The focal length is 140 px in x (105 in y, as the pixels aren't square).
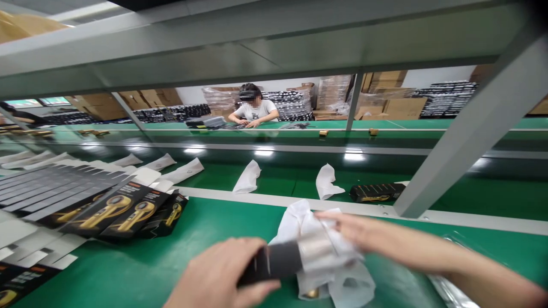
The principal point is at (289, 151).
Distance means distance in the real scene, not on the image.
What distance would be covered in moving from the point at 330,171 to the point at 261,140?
138.6 centimetres

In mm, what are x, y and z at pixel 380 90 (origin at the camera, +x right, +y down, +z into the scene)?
(2315, -2069, 3444)

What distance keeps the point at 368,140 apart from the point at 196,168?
3.336 feet

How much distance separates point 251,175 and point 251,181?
36 mm

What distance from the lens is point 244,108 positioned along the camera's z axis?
1.43m

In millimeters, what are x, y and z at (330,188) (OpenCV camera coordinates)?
(119, 142, 395)

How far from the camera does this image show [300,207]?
0.31m

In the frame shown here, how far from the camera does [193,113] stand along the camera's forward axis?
16.375 ft

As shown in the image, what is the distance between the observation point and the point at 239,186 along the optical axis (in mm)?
421

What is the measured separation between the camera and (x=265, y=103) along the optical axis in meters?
1.38

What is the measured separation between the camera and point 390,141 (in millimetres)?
873

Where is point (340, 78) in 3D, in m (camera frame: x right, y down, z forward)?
(1.694, -3.233, 4.477)

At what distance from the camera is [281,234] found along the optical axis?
27.1cm

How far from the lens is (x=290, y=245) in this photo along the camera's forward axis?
16.5 cm

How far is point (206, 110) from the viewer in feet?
16.96
